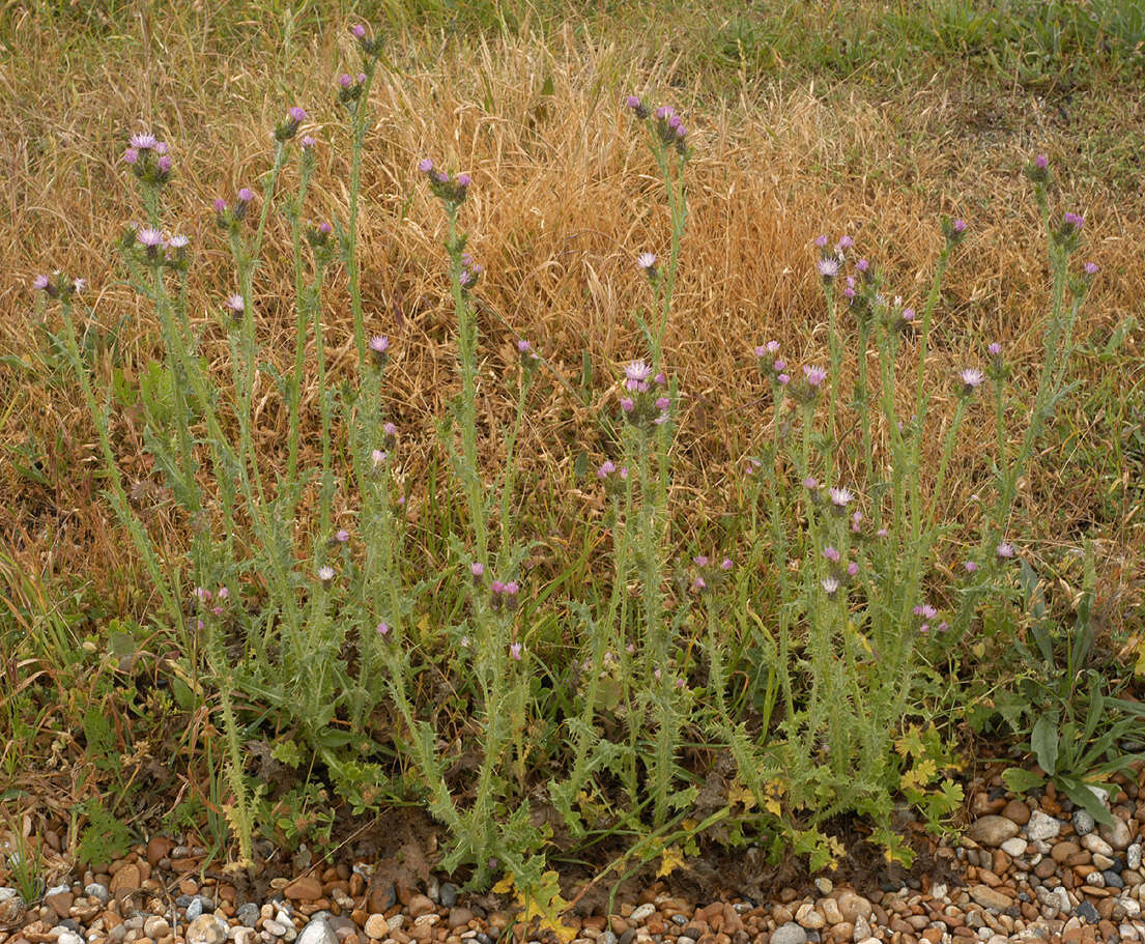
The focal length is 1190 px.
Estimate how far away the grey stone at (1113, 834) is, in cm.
238.3
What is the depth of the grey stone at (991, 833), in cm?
240.6
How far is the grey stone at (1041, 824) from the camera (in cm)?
239.8
